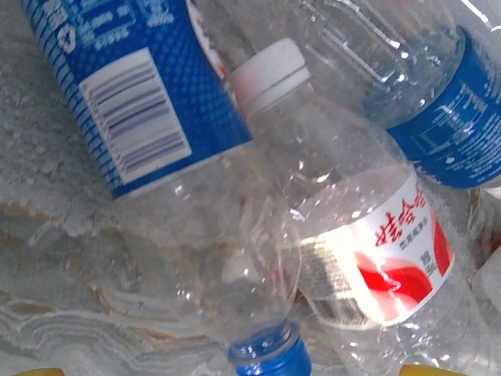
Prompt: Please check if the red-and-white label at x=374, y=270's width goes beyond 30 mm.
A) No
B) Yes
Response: B

